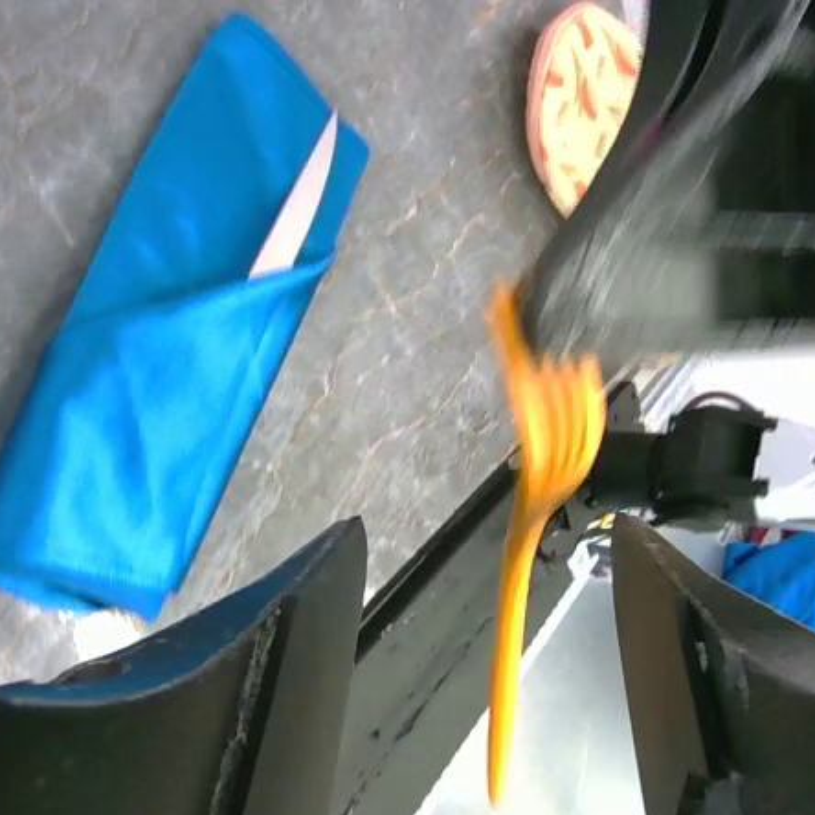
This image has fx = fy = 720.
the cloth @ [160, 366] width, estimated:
0.08 meters.
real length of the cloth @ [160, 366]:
0.26 meters.
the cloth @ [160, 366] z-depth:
0.28 meters.
